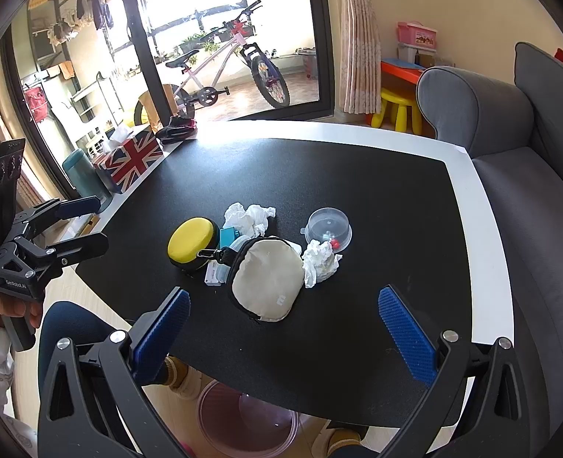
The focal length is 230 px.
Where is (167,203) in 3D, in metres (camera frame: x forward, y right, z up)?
(0.385, -0.214, 0.047)

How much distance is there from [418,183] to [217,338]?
37.3 centimetres

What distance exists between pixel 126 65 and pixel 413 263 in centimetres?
340.2

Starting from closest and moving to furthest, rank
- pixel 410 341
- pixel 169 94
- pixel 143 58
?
pixel 410 341 < pixel 143 58 < pixel 169 94

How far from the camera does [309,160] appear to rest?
40.2 cm

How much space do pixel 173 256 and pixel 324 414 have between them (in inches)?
9.83

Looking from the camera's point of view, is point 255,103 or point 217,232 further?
point 255,103

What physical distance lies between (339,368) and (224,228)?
0.213 meters

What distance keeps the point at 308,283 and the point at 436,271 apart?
0.165 metres

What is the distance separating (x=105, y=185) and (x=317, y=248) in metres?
0.529

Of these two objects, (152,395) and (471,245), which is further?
(152,395)

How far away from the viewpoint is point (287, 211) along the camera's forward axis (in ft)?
1.073

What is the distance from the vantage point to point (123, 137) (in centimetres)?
43.7

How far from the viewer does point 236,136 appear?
0.510 metres

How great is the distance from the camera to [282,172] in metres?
0.388

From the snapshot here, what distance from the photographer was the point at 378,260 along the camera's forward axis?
25.4 centimetres

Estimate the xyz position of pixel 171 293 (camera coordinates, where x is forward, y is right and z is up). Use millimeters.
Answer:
(97, -53, -31)

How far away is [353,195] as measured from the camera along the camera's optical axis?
0.330m

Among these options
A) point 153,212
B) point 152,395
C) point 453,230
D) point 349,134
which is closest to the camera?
point 453,230

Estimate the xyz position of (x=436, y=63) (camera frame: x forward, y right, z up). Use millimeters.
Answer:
(823, 914, 966)

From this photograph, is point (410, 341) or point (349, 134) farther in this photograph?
point (349, 134)

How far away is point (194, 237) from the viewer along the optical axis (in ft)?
0.894

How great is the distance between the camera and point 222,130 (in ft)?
1.796
